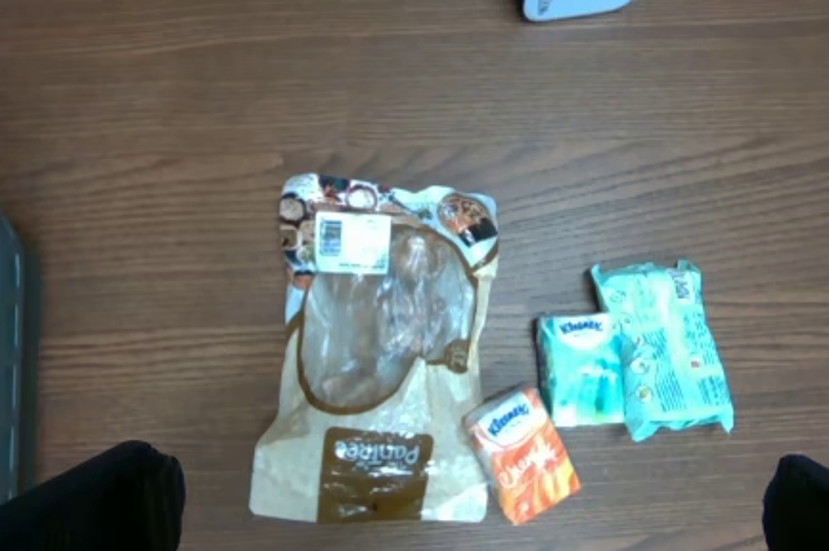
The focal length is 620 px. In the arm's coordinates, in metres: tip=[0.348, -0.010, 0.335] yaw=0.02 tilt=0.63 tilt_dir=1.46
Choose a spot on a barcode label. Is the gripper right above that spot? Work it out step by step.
Barcode label: at (351, 232)
Going straight down, the gripper lands at: (425, 390)
Gap right in the image ≈ -0.050 m
Gap up in the image ≈ 0.102 m
Image right, in the arm's axes = (cos(yaw), sin(yaw)) = (cos(0.02), sin(0.02)) = (1.000, 0.020)
Image up, in the arm's axes = (-sin(yaw), cos(yaw)) = (-0.020, 1.000)
Move = gap right · image right + gap up · image up = -0.050 · (1.000, 0.020) + 0.102 · (-0.020, 1.000) = (-0.052, 0.101) m
Goal = tip + move = (0.348, -0.010) + (-0.052, 0.101) = (0.296, 0.091) m
Distance to move = √((-0.052)² + 0.101²) = 0.114 m
Lined up (within 0.02 m)? 0.114 ≥ 0.02, so no
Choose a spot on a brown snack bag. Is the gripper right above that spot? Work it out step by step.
Brown snack bag: at (364, 458)
Going straight down, the gripper lands at: (425, 390)
Gap right in the image ≈ -0.037 m
Gap up in the image ≈ -0.043 m
Image right, in the arm's axes = (cos(yaw), sin(yaw)) = (cos(0.02), sin(0.02)) = (1.000, 0.020)
Image up, in the arm's axes = (-sin(yaw), cos(yaw)) = (-0.020, 1.000)
Move = gap right · image right + gap up · image up = -0.037 · (1.000, 0.020) + (-0.043) · (-0.020, 1.000) = (-0.036, -0.044) m
Goal = tip + move = (0.348, -0.010) + (-0.036, -0.044) = (0.312, -0.054) m
Distance to move = √((-0.036)² + (-0.044)²) = 0.057 m
Lined up (within 0.02 m)? 0.057 ≥ 0.02, so no
